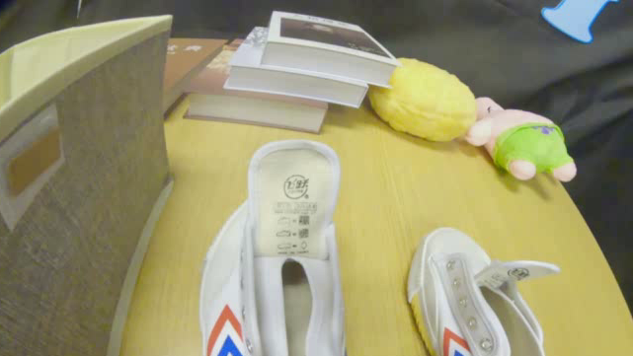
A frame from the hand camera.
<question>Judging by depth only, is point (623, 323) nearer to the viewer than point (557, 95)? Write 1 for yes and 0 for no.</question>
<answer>1</answer>
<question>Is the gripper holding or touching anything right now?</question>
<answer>No gripper can be seen in this photo, and nothing appears to be held.</answer>
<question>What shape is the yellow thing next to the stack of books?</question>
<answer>Rounded oval, like a lemon</answer>
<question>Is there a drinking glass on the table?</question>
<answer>No, there is no drinking glass in view.</answer>
